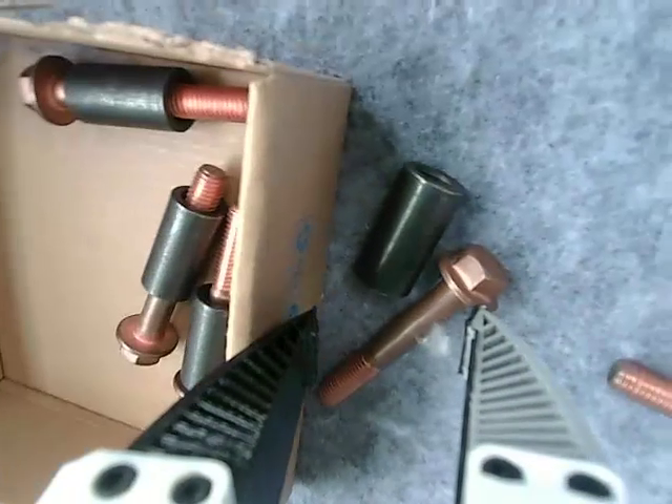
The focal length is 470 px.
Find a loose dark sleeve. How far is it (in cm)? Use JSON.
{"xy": [407, 226], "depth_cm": 12.2}
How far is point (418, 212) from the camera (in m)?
0.120
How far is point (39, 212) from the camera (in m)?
0.180
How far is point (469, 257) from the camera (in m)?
0.122
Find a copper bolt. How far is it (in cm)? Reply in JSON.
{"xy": [404, 331], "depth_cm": 13.8}
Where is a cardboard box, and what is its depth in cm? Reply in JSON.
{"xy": [284, 210], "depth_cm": 10.2}
